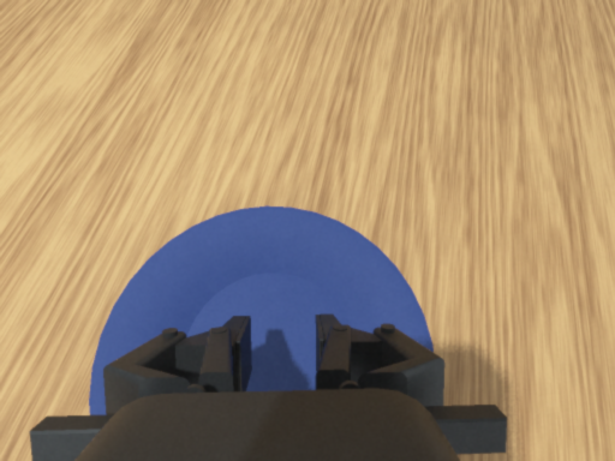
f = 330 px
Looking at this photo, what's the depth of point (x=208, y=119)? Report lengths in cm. 22.2
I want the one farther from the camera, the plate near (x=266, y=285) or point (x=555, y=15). point (x=555, y=15)
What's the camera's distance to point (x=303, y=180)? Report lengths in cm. 20.7
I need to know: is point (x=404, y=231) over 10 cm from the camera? yes
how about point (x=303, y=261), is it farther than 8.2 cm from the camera yes
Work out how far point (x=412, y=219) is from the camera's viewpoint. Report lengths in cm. 20.1
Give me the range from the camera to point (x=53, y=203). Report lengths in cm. 19.1
